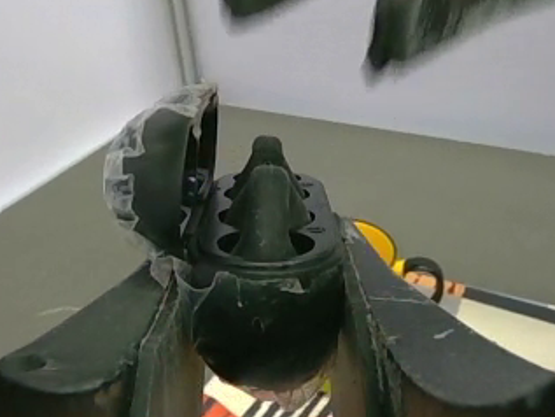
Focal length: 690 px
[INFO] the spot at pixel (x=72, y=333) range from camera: 86 millimeters
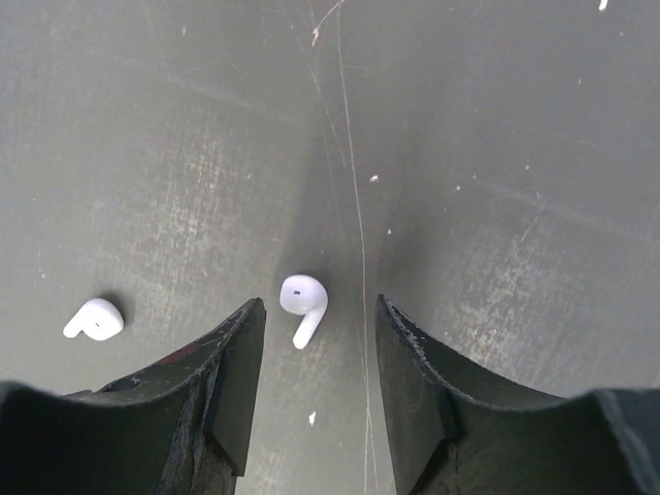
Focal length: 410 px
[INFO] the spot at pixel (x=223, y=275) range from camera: 168 millimeters
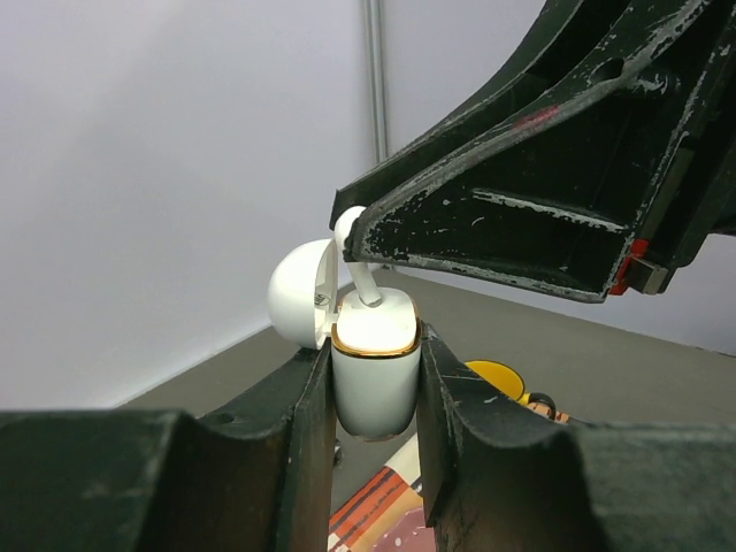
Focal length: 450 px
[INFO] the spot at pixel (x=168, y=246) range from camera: 694 millimeters
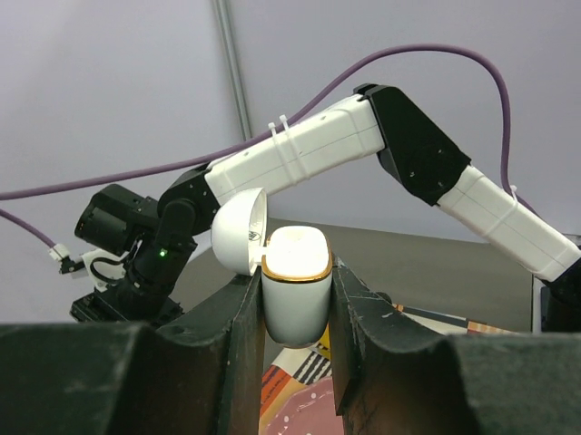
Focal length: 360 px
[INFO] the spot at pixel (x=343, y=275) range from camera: 117 millimeters
